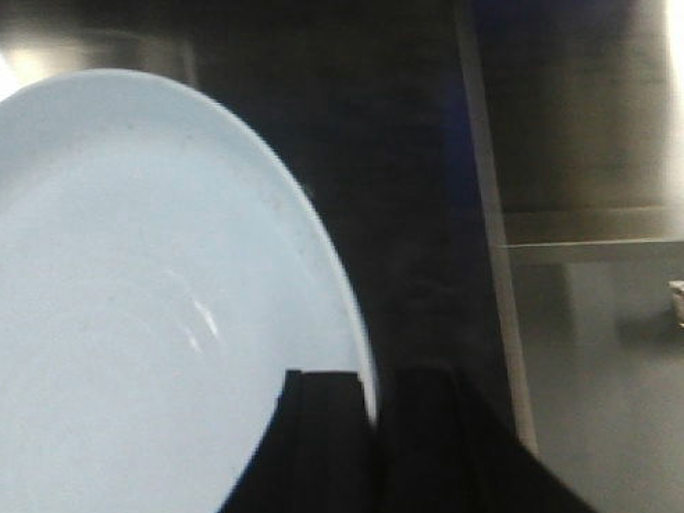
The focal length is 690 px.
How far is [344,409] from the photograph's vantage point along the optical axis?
10.2 centimetres

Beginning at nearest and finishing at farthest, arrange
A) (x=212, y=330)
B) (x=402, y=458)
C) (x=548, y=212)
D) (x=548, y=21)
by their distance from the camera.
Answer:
(x=402, y=458) < (x=212, y=330) < (x=548, y=212) < (x=548, y=21)

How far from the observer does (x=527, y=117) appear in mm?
831

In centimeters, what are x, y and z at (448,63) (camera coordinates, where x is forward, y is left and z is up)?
(33.8, -5.3, 9.6)

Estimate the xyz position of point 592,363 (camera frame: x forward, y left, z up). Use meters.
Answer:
(1.053, -0.386, -0.165)

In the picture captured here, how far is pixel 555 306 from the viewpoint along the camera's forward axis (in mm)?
1096

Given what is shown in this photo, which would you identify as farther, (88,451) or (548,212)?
(548,212)

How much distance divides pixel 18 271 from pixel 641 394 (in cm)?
100.8

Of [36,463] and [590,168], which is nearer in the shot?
[36,463]

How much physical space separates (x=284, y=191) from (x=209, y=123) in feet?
0.091

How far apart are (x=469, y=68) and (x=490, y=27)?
2.017ft

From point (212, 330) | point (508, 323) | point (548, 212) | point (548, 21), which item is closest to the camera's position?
point (212, 330)

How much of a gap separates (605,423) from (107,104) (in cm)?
98.8

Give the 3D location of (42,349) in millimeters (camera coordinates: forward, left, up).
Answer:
(192, 80, -25)

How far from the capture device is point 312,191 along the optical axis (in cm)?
31.5

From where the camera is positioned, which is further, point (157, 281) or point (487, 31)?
point (487, 31)

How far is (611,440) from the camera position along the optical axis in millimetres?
1006

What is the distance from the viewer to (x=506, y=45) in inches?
34.70

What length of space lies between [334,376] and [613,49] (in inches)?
34.44

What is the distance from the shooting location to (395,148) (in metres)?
0.321

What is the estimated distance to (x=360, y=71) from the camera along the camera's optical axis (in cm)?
34.0

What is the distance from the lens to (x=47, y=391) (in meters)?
0.188

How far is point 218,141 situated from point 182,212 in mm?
22
